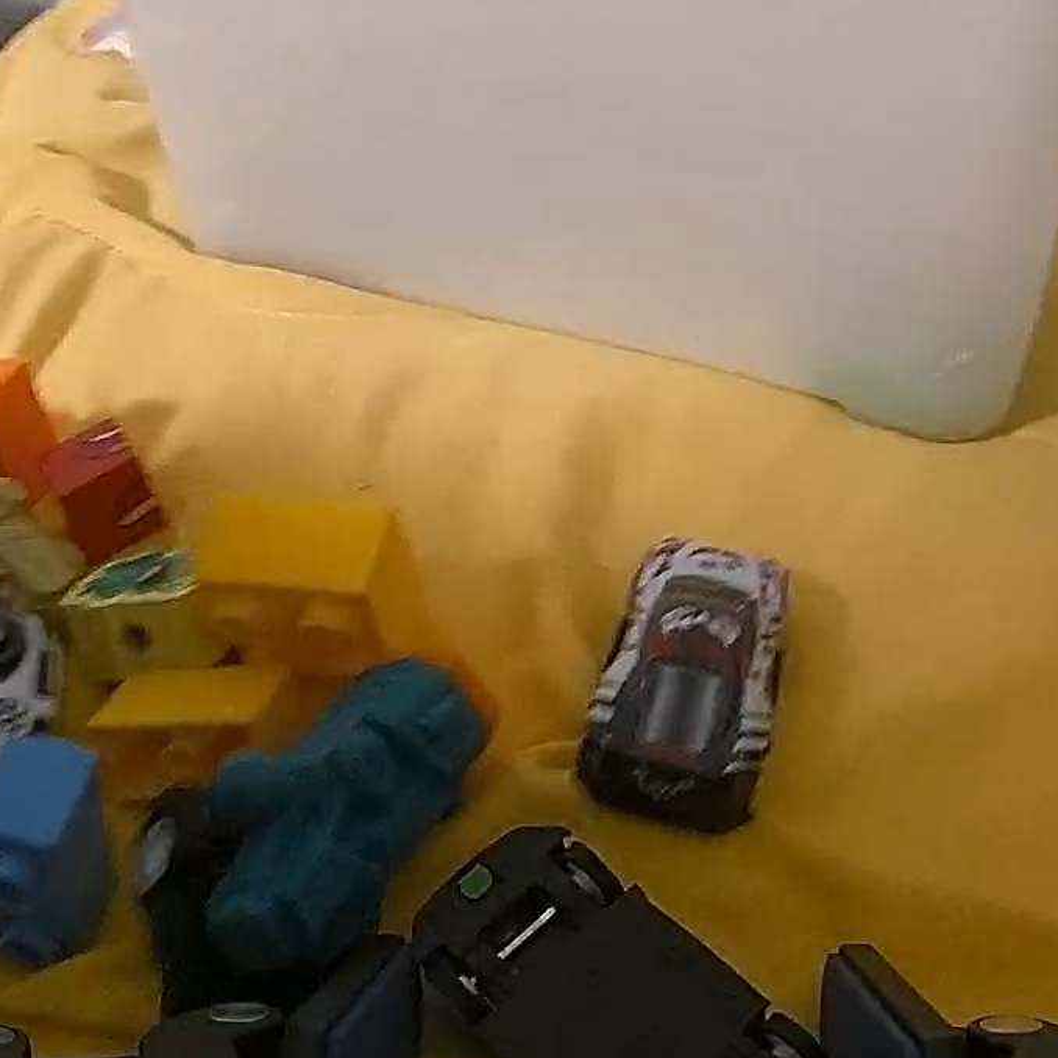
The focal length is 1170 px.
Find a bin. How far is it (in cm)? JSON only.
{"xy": [607, 56], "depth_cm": 19.5}
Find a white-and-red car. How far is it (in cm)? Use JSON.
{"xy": [693, 681], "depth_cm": 17.2}
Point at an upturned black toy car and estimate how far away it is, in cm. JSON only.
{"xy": [639, 1032], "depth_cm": 12.1}
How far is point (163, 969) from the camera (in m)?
0.143
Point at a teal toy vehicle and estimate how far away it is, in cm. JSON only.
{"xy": [342, 805], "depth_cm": 15.1}
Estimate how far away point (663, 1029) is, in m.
0.122
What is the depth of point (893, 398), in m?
0.234
